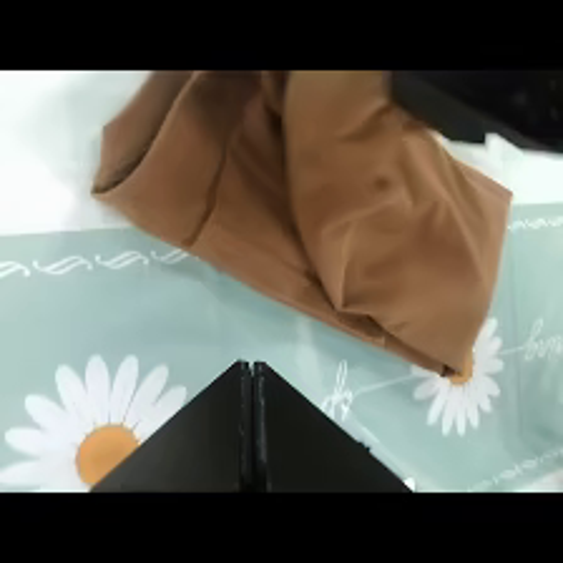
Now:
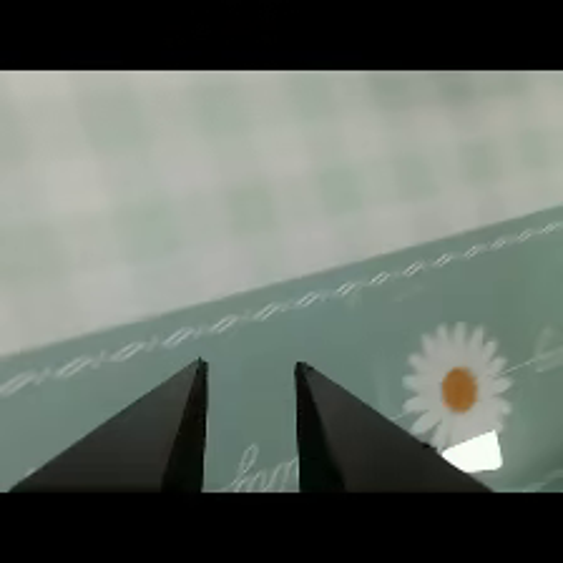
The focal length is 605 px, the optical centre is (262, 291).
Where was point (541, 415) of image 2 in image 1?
[525, 402]
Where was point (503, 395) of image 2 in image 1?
[495, 377]
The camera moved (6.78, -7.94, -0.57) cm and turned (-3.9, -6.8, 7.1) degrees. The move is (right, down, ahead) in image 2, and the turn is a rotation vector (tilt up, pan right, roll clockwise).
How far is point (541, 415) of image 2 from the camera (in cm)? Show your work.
Match in image 1: (525, 402)
Lens distortion: small
With the camera's turn undone = (525, 402) rotated by (3.9, 6.8, -7.1) degrees = (623, 326)
Disparity in y = 326 - 415 = -89 px
Pixels from centre = 326 - 291 = 35 px
Depth = (focal length * move down - pixels from centre * move ahead) / disparity = (605 * (-7.94) - 35 * (-0.57)) / (-89) = (-4803.7 - (-19.95)) / (-89) = -4783.75 / (-89) = 53.8 cm
